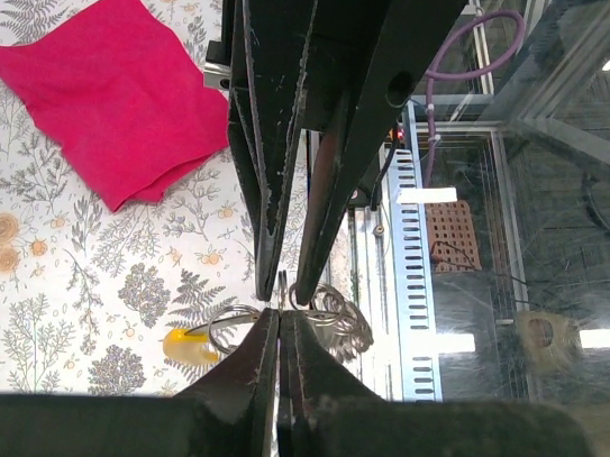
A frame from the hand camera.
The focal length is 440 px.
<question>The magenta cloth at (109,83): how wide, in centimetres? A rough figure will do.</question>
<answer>Just about 20 cm.</answer>
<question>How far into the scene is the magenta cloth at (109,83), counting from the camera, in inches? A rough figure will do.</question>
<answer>21 in or so.</answer>
